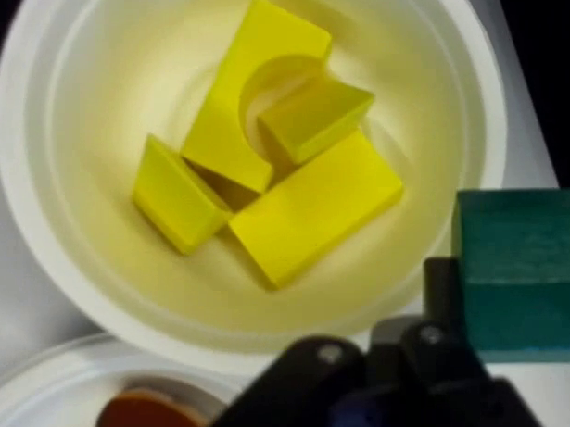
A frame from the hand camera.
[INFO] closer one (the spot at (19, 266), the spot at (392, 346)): the spot at (392, 346)
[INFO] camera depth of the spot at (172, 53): 10.6 inches
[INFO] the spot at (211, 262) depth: 10.5 inches
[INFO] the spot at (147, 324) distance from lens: 9.5 inches
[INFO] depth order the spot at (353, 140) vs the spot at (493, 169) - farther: the spot at (353, 140)
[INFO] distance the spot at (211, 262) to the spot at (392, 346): 5.8 inches
